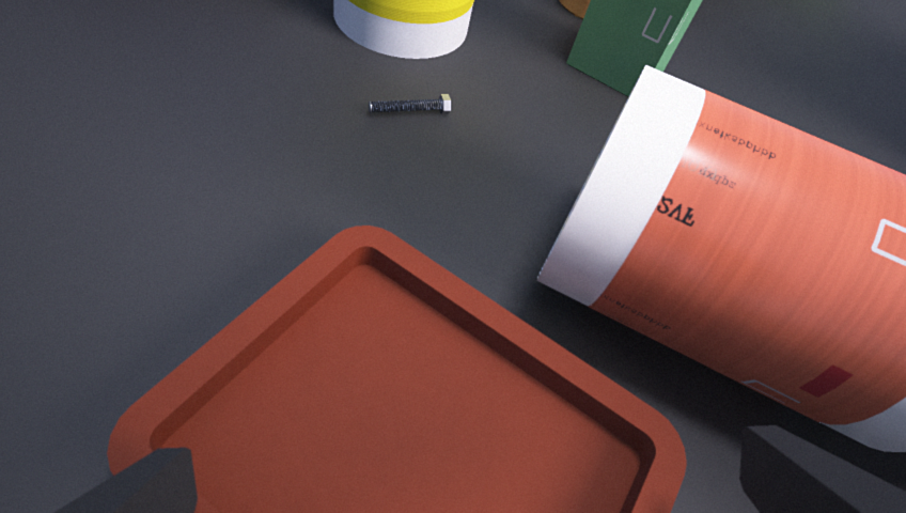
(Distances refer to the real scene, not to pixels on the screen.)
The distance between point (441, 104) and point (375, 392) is 11 cm.
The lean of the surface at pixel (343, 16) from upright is 0°.
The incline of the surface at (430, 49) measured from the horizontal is 90°.
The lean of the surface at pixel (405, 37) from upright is 0°.
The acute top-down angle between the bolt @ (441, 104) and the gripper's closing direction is 15°.
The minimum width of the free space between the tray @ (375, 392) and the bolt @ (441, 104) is 6 cm.
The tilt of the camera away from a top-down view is 39°.
